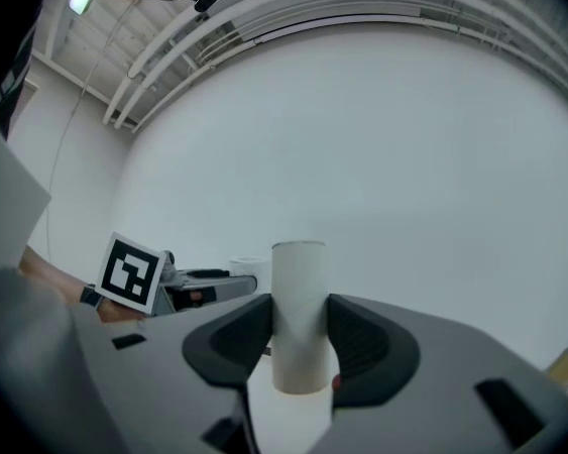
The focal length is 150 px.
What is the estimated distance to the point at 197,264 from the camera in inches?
19.01

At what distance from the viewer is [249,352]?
0.081m

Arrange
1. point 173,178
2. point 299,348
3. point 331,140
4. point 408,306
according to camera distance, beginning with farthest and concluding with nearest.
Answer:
point 173,178
point 331,140
point 408,306
point 299,348

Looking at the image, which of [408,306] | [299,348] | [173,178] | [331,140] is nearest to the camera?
[299,348]

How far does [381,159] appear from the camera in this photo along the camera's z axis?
0.304 m

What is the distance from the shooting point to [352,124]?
1.125 ft

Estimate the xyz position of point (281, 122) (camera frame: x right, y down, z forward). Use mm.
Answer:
(-13, -339, 434)

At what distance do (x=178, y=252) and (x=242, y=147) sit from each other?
1.505 feet

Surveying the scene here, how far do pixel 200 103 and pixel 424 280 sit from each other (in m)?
1.273

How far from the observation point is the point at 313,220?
35.1cm

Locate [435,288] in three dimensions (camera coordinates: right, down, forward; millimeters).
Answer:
(317, 137, 223)

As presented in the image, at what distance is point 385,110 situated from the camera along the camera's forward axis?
0.310m

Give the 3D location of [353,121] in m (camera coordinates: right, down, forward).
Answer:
(0.189, -0.296, 0.343)

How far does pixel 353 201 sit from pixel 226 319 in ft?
1.082

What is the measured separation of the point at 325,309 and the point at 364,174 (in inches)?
12.87

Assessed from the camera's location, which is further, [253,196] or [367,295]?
[253,196]

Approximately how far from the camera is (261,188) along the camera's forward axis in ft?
1.379

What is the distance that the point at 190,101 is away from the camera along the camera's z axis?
2.605 feet

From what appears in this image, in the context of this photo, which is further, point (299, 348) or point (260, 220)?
point (260, 220)

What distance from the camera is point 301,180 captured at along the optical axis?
0.378 metres

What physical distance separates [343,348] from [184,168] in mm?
799

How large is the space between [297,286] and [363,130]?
426 mm

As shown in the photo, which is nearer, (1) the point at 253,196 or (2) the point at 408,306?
(2) the point at 408,306
